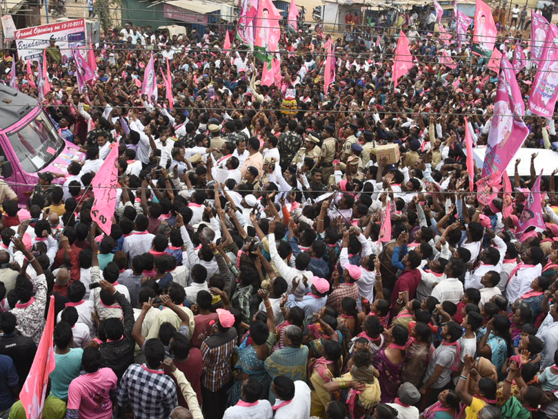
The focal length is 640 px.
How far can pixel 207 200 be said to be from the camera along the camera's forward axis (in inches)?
309

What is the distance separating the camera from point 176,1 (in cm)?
2790

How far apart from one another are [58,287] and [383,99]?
10.1 metres

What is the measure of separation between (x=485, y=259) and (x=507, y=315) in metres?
0.96

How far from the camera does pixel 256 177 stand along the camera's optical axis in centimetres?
851

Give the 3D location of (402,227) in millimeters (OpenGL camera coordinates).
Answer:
(1375, -195, -7361)

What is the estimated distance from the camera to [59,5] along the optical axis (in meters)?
23.0

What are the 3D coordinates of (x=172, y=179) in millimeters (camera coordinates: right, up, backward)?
(-1481, 422, -8871)

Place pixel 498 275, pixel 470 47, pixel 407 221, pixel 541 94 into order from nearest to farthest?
pixel 498 275 → pixel 407 221 → pixel 541 94 → pixel 470 47

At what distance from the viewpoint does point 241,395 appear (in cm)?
512

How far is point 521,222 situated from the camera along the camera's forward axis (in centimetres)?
861

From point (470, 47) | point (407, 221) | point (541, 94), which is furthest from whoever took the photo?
point (470, 47)

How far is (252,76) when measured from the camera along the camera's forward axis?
15.8 m

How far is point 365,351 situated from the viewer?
490cm

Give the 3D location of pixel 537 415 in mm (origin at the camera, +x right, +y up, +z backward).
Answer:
(2030, -1615, -5351)

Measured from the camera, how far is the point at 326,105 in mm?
13619

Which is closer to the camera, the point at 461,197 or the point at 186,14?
the point at 461,197

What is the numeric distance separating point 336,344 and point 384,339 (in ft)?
2.36

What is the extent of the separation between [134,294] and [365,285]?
228cm

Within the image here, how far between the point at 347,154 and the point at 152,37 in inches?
623

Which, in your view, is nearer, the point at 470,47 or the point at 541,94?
the point at 541,94

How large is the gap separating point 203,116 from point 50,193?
458cm

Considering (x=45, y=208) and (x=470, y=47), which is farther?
(x=470, y=47)
